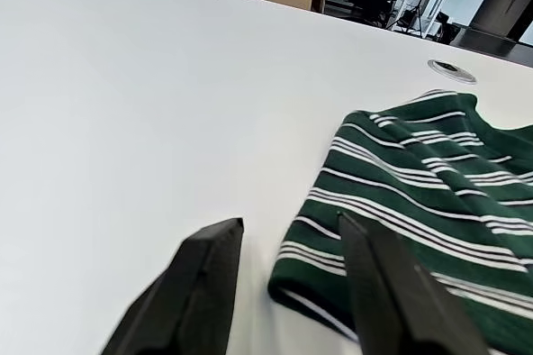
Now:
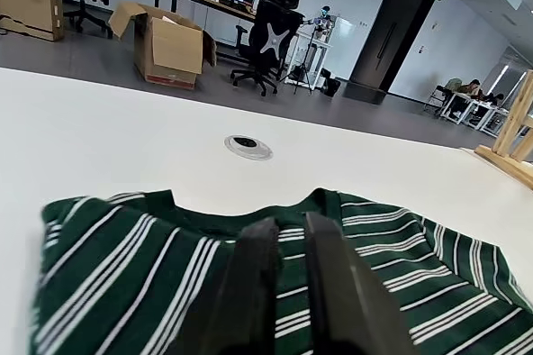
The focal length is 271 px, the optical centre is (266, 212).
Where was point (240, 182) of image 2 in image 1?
hidden
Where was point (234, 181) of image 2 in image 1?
hidden
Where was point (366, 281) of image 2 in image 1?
on the gripper
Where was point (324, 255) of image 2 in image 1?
on the gripper
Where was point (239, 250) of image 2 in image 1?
on the gripper
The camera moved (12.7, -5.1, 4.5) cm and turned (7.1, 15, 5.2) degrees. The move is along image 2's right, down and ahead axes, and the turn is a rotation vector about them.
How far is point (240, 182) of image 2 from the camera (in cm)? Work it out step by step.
Match in image 1: hidden, so can't triangulate
Estimated depth ~ 30.1 cm
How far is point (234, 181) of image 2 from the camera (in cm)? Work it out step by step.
Match in image 1: hidden, so can't triangulate
Estimated depth ~ 29.9 cm
